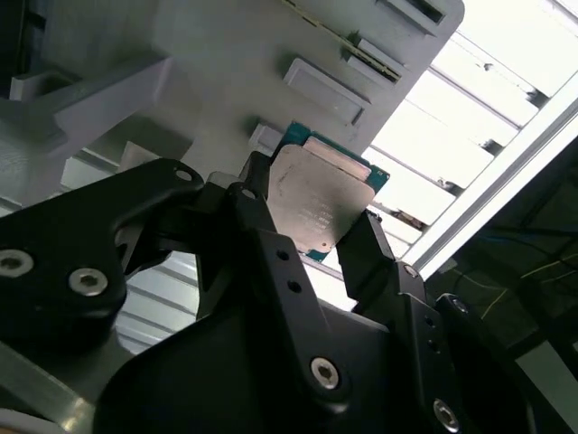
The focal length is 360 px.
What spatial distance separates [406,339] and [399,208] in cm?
21.3

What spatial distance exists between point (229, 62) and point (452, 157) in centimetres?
17.0

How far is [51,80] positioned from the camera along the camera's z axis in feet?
0.74

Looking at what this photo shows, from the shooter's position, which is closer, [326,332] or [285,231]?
[326,332]

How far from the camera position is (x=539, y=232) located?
46.39 inches

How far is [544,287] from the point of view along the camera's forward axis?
4.456ft

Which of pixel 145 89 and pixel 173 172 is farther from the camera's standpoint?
pixel 145 89

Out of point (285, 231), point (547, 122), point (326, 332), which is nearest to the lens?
point (326, 332)

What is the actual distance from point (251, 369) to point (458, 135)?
24.1cm

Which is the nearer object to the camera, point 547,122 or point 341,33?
point 341,33

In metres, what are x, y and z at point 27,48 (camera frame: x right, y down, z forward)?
(-0.167, -0.107, 0.227)

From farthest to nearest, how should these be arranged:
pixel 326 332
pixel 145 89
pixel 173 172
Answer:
pixel 145 89 → pixel 173 172 → pixel 326 332

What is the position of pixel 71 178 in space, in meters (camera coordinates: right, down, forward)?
(-0.173, -0.029, 0.284)

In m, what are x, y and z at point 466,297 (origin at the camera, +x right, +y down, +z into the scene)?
(0.710, 0.328, 1.411)

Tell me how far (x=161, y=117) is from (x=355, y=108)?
132 mm

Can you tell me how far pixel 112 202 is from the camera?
84 millimetres

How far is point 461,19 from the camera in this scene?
0.20 m

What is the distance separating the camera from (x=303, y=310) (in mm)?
74

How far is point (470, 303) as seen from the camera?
1430 millimetres

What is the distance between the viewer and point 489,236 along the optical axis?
119.3 centimetres

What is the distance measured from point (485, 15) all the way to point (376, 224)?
0.16 m

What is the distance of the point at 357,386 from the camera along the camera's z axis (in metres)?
0.07
